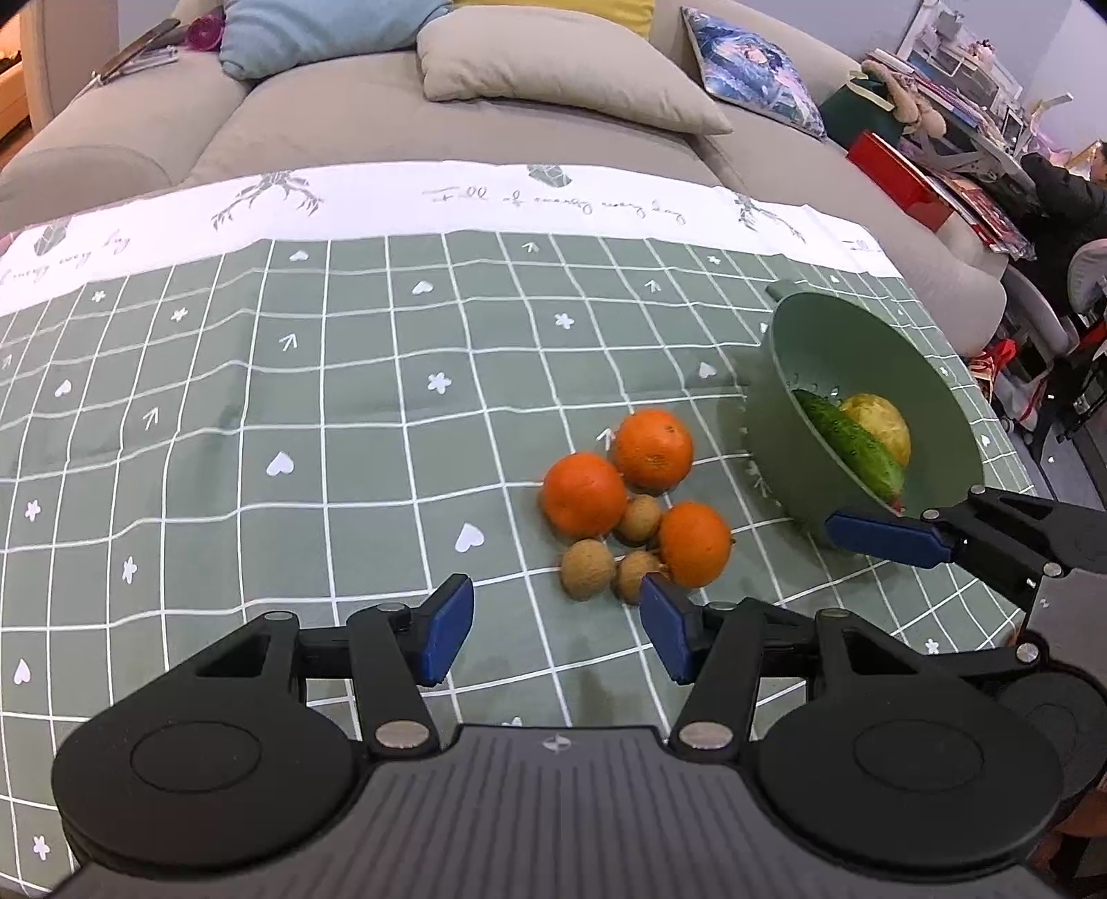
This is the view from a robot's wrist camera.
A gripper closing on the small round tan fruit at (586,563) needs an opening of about 27 mm.
